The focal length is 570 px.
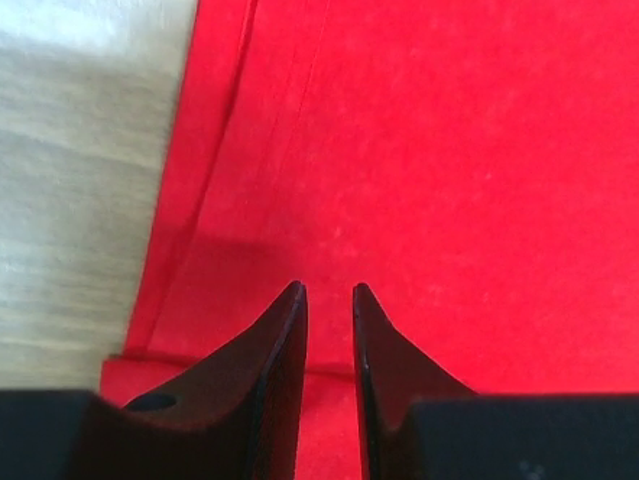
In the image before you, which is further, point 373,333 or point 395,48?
point 395,48

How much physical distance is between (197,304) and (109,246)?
0.095 ft

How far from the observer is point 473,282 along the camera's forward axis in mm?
193

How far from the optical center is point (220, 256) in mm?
164

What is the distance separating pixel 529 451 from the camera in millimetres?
32

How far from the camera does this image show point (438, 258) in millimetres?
187

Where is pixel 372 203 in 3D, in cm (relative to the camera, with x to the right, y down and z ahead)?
(1.7, -1.2, 17.5)

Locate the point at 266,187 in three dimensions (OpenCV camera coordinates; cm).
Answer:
(-1.5, -1.5, 16.5)

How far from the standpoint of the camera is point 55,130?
0.15 m

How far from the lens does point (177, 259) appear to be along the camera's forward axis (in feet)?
0.53

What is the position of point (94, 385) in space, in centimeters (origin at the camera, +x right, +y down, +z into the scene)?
(-6.5, 4.2, 16.9)

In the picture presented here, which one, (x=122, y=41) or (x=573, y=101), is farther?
(x=573, y=101)

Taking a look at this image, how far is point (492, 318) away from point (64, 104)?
0.496 feet

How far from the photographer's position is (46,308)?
16.0cm

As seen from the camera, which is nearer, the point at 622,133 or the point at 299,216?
the point at 299,216

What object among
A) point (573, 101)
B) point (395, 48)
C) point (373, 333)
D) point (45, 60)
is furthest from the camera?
point (573, 101)

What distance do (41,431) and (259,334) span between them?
2.93 inches

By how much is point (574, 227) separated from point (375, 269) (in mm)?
77

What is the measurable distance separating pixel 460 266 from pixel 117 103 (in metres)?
0.12

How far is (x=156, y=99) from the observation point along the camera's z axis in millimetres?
153

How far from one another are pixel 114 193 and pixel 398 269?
0.291 ft

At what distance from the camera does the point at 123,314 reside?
0.17 meters

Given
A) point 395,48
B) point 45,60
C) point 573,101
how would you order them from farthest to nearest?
point 573,101
point 395,48
point 45,60
